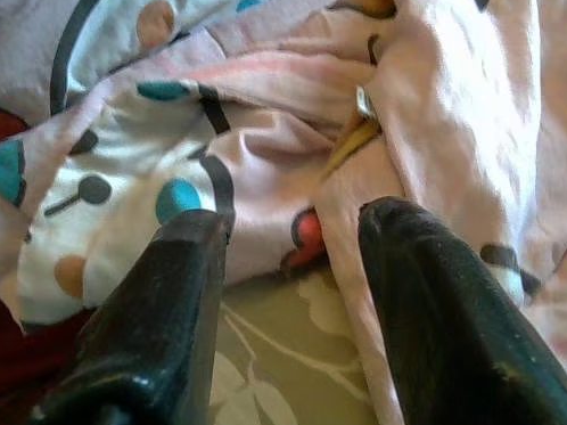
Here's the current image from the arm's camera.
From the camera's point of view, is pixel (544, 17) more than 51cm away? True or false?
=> False.
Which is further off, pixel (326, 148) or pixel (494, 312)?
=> pixel (326, 148)
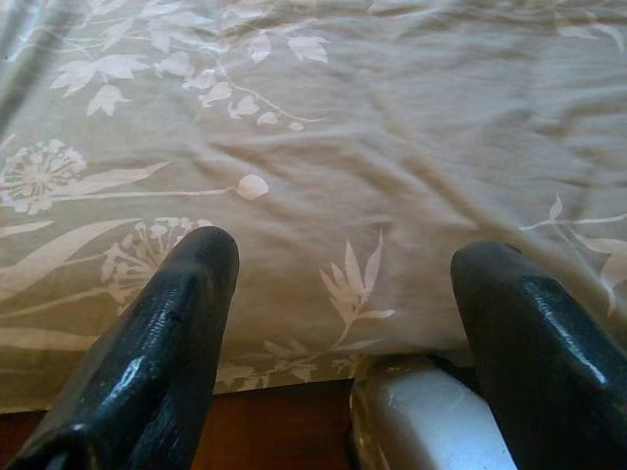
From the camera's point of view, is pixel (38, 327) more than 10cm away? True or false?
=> True.
